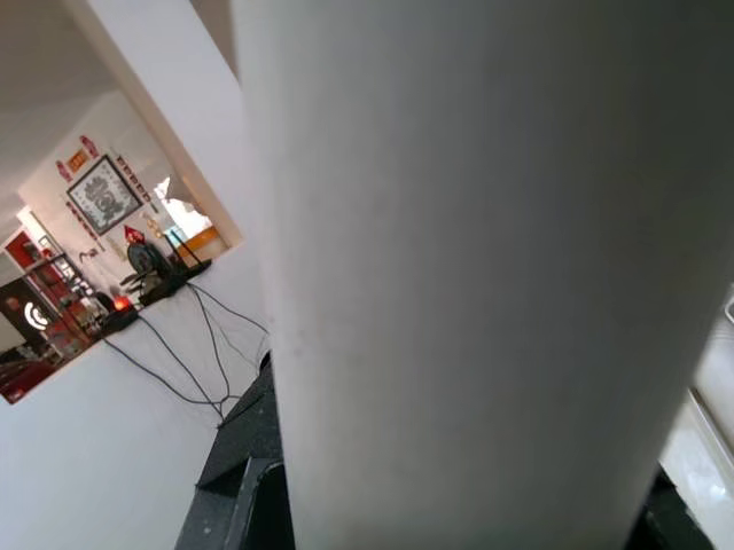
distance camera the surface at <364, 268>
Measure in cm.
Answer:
4.7cm
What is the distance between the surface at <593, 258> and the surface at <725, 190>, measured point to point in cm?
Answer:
1.3cm
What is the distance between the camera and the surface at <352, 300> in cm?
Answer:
4.9cm
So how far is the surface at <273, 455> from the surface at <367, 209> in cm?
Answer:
4.1cm
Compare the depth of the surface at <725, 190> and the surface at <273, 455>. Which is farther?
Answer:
the surface at <273, 455>
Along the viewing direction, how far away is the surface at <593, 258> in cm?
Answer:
4.4cm
